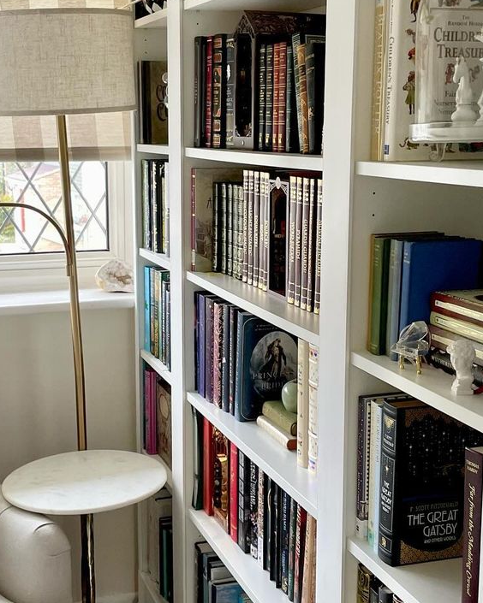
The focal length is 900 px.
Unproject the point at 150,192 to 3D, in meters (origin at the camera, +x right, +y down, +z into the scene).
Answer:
(-0.26, -0.31, 2.54)

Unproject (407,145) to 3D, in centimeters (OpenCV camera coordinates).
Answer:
(24, -23, 131)

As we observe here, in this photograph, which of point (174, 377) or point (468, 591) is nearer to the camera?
point (468, 591)

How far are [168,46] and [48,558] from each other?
1.28m

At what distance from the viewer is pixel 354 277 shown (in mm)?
1411

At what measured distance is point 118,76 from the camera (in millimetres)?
2055

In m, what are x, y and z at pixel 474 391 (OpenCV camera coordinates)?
(0.31, 0.12, 1.21)

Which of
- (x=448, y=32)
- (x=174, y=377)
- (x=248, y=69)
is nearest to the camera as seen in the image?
(x=448, y=32)

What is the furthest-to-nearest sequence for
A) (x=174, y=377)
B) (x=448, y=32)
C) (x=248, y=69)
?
(x=174, y=377)
(x=248, y=69)
(x=448, y=32)

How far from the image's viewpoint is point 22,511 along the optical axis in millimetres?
2207

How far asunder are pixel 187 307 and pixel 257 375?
327 mm

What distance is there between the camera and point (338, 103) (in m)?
1.40

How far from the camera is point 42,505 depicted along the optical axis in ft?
7.05

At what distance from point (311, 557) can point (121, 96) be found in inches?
43.2

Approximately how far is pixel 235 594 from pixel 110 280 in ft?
3.38

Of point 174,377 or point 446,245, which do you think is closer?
point 446,245

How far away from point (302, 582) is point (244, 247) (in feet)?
2.36

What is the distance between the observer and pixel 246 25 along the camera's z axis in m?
1.92

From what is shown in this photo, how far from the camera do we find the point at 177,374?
91.9 inches

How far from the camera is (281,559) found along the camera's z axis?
1.91 m

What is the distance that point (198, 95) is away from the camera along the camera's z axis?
2.12m

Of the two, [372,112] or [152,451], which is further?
[152,451]

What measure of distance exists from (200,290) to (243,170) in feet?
1.15
